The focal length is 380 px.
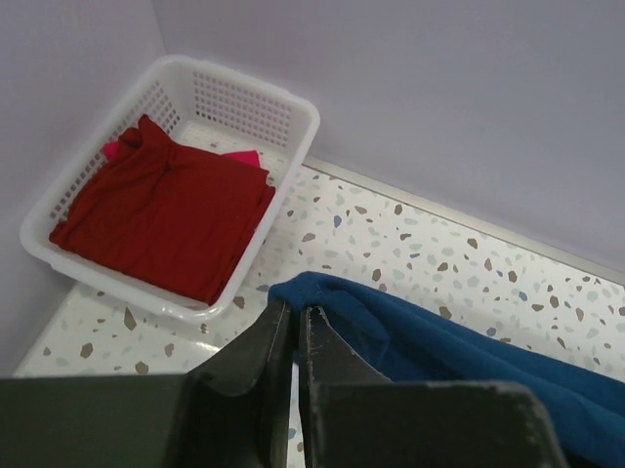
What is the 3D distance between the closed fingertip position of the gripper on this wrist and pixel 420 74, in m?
0.395

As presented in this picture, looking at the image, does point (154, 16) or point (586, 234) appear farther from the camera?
point (586, 234)

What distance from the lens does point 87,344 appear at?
0.492 metres

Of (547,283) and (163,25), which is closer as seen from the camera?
(163,25)

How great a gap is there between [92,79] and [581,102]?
569 mm

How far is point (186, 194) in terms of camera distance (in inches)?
21.45

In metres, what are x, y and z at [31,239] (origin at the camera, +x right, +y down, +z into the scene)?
(-0.334, 0.003, 0.437)

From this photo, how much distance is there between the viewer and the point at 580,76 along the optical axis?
1.263 ft

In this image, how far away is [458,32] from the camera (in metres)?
0.393

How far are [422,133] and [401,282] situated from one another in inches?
8.53

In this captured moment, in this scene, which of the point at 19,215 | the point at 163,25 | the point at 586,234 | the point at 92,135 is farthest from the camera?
the point at 586,234

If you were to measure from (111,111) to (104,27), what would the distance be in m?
0.105

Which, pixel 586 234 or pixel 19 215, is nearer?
pixel 19 215

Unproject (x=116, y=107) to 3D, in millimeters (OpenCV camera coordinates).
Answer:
(-278, -178, 518)

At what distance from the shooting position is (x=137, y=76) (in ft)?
1.775

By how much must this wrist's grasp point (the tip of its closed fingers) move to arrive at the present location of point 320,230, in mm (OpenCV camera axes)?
(11, -35, 441)

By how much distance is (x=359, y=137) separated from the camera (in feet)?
1.907

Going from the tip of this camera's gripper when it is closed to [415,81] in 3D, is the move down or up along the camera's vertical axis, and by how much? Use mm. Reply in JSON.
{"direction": "up", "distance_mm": 214}

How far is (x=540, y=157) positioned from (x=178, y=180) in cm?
49.6

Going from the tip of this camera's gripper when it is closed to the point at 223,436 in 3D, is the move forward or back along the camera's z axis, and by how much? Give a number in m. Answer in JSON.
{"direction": "back", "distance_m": 0.103}

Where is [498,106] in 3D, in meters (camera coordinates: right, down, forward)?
(0.213, -0.155, 0.448)

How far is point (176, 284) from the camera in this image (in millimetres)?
488

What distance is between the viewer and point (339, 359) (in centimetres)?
8.3

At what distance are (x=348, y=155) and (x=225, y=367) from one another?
1.889 ft

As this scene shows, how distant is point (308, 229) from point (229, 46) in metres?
0.282

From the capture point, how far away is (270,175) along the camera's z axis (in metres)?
0.607

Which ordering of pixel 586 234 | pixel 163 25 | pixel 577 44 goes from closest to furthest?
pixel 577 44 < pixel 163 25 < pixel 586 234
